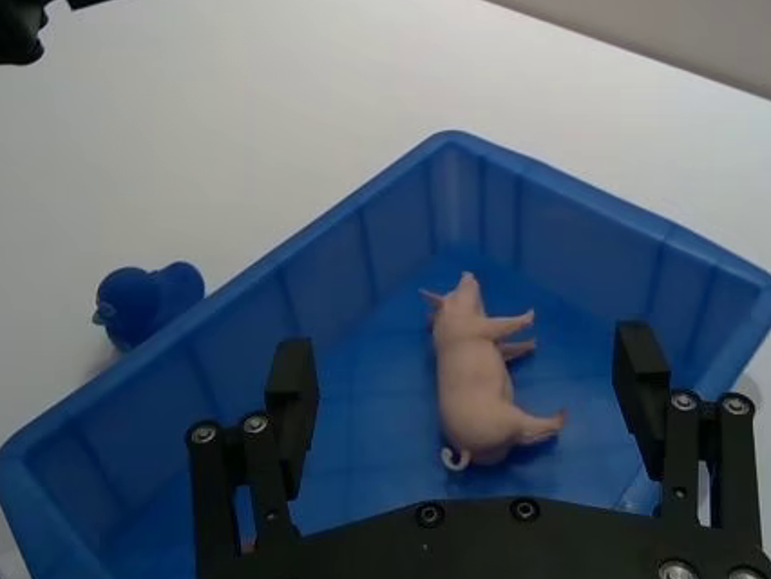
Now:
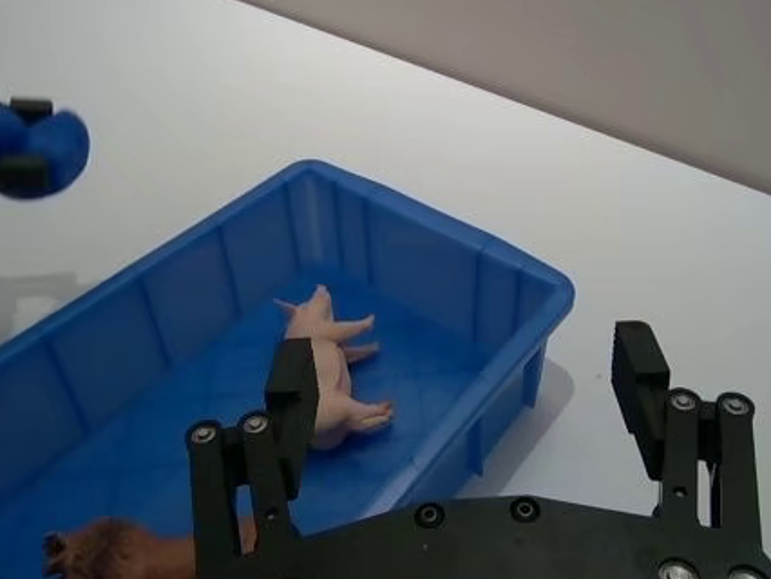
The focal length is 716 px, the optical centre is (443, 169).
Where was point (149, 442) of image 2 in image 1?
hidden
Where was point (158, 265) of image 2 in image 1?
[298, 253]
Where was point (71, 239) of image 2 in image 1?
[188, 213]
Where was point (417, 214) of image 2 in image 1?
[583, 196]
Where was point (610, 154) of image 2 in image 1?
[769, 120]
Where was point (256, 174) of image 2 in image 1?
[376, 142]
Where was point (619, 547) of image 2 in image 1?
on the gripper
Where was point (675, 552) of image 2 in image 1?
on the gripper
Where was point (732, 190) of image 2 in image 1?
out of view
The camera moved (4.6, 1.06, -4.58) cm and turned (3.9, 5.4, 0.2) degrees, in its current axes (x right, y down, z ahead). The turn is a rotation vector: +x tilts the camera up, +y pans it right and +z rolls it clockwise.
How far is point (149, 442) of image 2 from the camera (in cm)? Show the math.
Match in image 1: hidden, so can't triangulate
Depth by eye ≈ 33.3 cm
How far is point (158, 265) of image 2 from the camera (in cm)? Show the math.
Match in image 1: (298, 253)
Lens distortion: small
With the camera's turn undone = (298, 253) rotated by (-3.9, -5.4, -0.2) degrees = (225, 306)
Disparity in x = 225 - 158 = 67 px
Pixels from centre = 225 - 443 = -218 px
Depth = (focal length * move right - pixels from centre * move ahead) / disparity = (716 * 4.6 - (-218) * (-4.58)) / 67 = (3293.6 - 998.44) / 67 = 2295.16 / 67 = 34.3 cm
